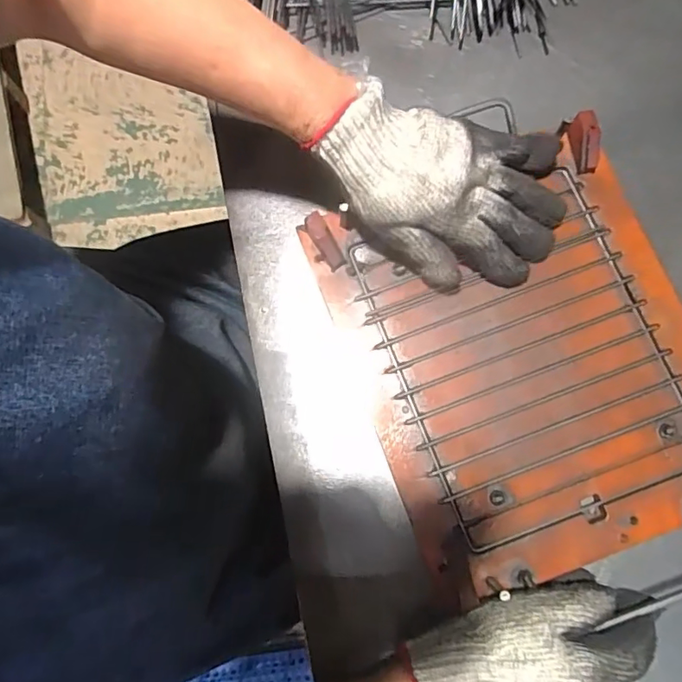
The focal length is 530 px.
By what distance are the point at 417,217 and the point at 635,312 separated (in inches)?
7.26

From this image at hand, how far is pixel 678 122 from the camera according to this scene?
18.06 inches

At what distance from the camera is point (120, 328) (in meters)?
0.254

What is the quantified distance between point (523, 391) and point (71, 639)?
0.315 meters

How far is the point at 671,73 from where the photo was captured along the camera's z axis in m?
0.464

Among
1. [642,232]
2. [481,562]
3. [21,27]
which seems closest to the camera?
[21,27]

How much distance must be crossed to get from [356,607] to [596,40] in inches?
19.91

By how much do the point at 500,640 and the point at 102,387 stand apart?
270 mm

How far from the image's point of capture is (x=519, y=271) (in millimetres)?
391

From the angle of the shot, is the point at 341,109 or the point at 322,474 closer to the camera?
the point at 341,109

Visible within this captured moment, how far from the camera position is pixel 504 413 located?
386 millimetres

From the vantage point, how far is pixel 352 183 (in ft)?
1.164

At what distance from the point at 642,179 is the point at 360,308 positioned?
255 mm

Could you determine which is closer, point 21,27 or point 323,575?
point 21,27

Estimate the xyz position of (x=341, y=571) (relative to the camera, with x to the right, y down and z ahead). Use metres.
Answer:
(0.000, 0.169, 0.380)

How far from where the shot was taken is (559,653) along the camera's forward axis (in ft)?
0.995

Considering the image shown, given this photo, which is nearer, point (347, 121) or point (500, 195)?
point (347, 121)

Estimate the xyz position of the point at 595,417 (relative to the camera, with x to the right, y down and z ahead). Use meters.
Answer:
(0.185, 0.056, 0.384)

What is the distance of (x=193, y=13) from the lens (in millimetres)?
285

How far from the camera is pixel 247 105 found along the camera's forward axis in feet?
1.060

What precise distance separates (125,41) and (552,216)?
30.2 centimetres

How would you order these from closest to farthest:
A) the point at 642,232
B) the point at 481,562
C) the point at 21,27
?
the point at 21,27 < the point at 481,562 < the point at 642,232

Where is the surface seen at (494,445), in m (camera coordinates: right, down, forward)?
(0.111, 0.076, 0.382)
